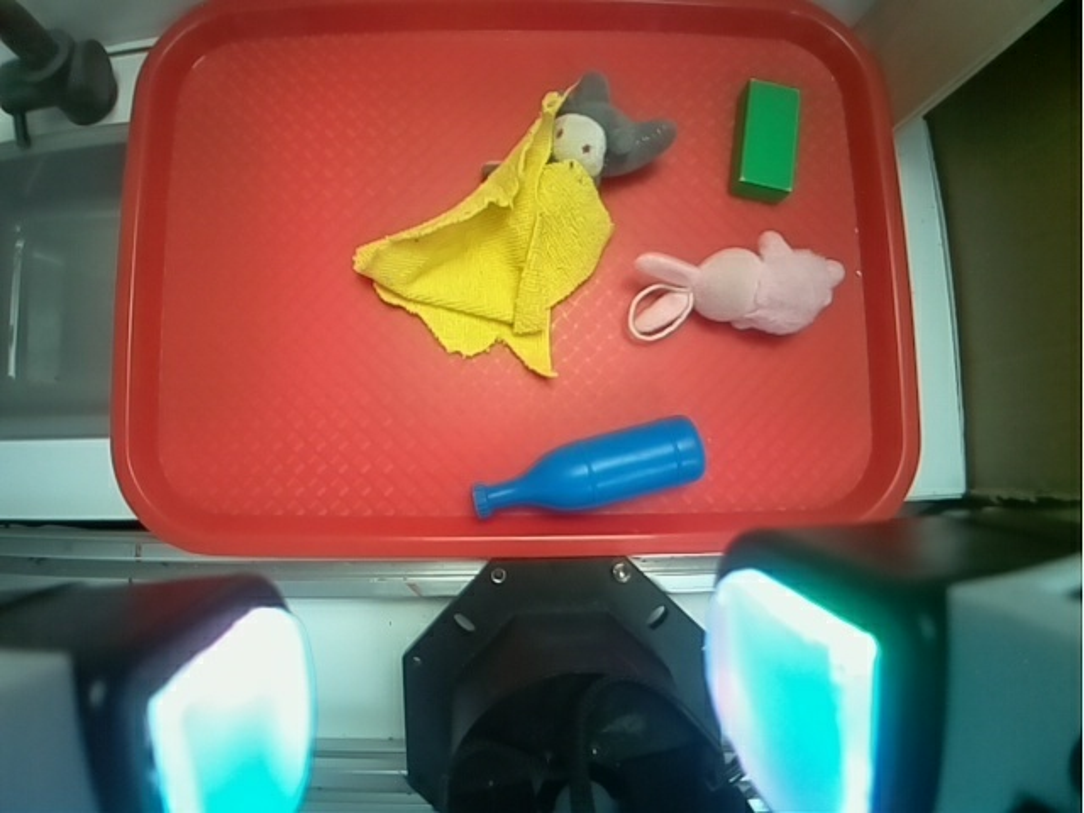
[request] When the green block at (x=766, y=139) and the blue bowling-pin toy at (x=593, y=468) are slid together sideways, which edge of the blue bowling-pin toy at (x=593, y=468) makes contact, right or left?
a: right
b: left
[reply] a: right
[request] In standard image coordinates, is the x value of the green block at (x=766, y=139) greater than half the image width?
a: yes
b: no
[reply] a: yes
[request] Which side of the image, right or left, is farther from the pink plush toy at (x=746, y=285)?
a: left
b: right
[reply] a: left
